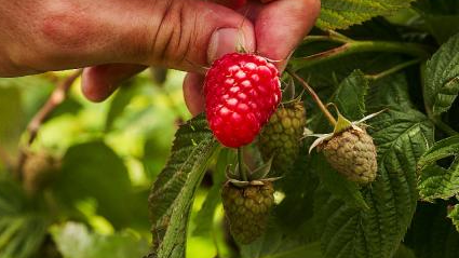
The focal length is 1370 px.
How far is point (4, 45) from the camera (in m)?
0.44
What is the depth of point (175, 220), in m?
0.37
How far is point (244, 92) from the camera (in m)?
0.37
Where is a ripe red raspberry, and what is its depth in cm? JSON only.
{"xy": [240, 97], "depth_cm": 36.7}
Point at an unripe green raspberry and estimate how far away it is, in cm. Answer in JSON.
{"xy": [283, 135], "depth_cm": 37.9}
